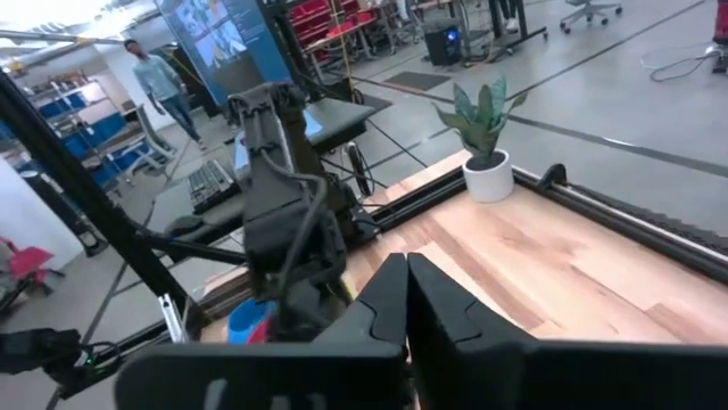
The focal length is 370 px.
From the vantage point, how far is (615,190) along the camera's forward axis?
1.937 m

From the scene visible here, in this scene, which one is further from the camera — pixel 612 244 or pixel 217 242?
pixel 217 242

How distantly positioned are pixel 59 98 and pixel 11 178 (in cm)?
128.6

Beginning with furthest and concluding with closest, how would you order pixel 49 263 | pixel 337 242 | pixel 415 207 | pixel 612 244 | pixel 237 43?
pixel 49 263, pixel 237 43, pixel 415 207, pixel 612 244, pixel 337 242

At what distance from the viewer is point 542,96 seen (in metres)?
3.290

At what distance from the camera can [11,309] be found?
3.637 m

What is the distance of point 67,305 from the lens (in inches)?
127.56

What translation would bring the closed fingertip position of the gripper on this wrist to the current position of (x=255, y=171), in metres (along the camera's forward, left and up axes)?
(0.260, 0.126, 0.055)

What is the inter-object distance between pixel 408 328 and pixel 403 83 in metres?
5.113

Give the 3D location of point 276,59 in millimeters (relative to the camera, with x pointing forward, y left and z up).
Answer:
(975, 247, 394)

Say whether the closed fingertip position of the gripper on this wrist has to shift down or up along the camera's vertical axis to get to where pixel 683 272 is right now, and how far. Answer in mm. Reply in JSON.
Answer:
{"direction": "down", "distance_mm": 68}

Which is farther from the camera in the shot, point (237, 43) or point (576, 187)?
point (237, 43)

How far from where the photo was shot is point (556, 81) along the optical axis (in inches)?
136.60

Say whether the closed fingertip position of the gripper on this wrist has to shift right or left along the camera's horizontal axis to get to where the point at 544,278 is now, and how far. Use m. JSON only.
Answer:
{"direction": "right", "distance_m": 0.256}

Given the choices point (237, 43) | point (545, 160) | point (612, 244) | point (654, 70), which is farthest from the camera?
point (654, 70)

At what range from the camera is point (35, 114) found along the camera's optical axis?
551 millimetres

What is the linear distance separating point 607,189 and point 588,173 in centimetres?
20.7

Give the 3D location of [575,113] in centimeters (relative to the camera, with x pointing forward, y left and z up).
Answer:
(281.3, -159.1, 72.7)

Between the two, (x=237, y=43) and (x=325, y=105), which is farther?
(x=325, y=105)

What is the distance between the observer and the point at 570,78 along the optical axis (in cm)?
342.7

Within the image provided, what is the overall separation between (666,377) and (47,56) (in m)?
5.984

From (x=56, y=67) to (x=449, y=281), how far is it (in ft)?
19.551

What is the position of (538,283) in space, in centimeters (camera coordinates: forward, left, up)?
(55.0, -25.5, -11.4)

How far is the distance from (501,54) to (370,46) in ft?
6.667

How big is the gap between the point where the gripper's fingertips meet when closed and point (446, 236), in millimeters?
631

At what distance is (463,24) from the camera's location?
180.89 inches

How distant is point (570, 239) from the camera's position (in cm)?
60.0
